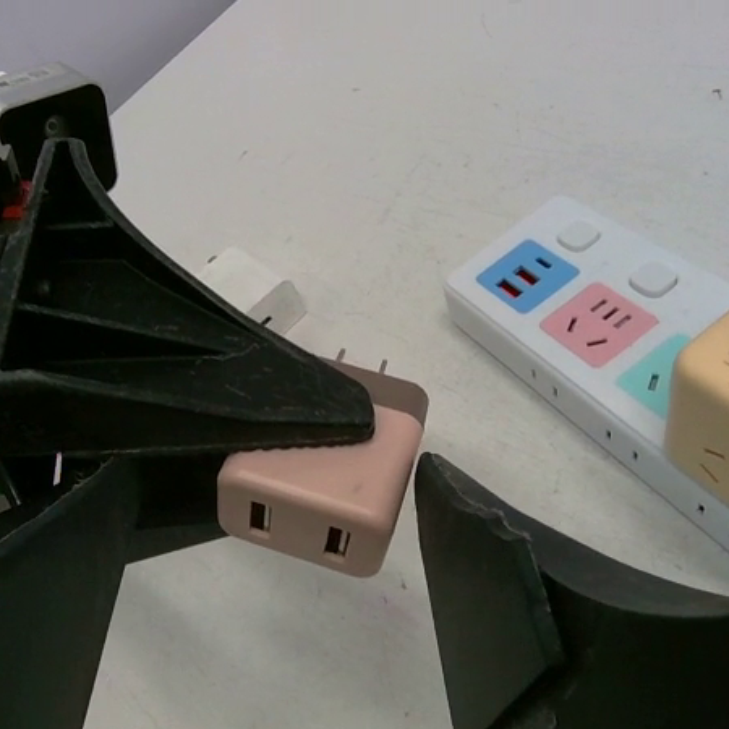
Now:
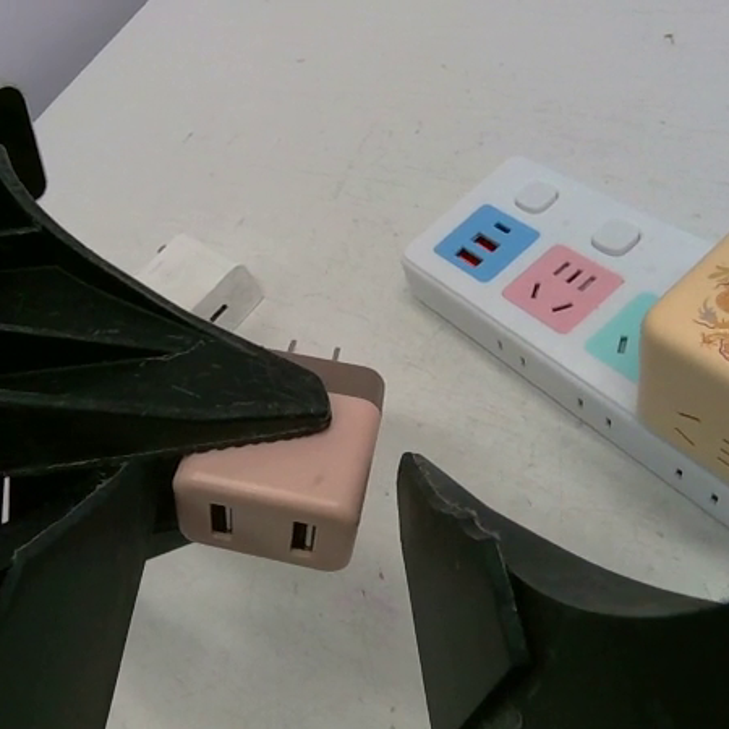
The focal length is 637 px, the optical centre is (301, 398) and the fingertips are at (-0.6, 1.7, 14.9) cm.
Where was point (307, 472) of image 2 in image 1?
[346, 480]
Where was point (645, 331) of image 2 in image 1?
[677, 369]
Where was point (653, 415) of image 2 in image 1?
[679, 451]
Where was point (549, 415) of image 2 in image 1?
[577, 445]
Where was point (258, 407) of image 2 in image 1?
[305, 413]
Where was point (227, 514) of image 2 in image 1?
[266, 513]
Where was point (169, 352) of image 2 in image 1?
[224, 352]
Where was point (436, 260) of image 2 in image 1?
[477, 288]
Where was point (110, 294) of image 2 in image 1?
[173, 291]
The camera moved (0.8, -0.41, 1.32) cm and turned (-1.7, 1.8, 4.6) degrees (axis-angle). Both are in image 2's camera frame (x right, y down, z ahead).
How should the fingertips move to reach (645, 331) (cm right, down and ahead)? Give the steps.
Same point in image 1: (677, 369)
Lens distortion: small, but the parallax is too slight for a reliable depth
Depth: about 17.4 cm
Right of the camera = (x - centre x) * depth / focal length = (645 - 301) * 17.4 / 637 = 9.4 cm
Down from the camera = (y - centre y) * depth / focal length = (331 - 398) * 17.4 / 637 = -1.8 cm
From the fingertips = (right, down, depth) - fingertips = (9.4, -1.8, 17.4) - (-0.6, 1.7, 14.9) = (10.0, -3.5, 2.5) cm
Would closing now pinch that exact spot? no
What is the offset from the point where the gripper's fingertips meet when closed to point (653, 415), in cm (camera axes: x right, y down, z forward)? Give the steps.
Same point in image 1: (679, 451)
Lens distortion: small
With the camera's turn undone = (679, 451) rotated by (1.7, -1.8, -4.6) degrees = (654, 402)
Shift in y = 402 - 415 = -13 px
Pixels from centre = 402 - 398 = 4 px
Depth = (focal length * move down - pixels from centre * move ahead) / shift = (637 * (-0.41) - 4 * 1.32) / (-13) = (-261.17 - 5.28) / (-13) = -266.45 / (-13) = 20.5 cm
Right of the camera = (x - centre x) * depth / focal length = (653 - 301) * 20.5 / 637 = 11.3 cm
Down from the camera = (y - centre y) * depth / focal length = (415 - 398) * 20.5 / 637 = 0.5 cm
From the fingertips = (right, down, depth) - fingertips = (11.3, 0.5, 20.5) - (-0.6, 1.7, 14.9) = (11.9, -1.2, 5.6) cm
Would closing now pinch that exact spot? no
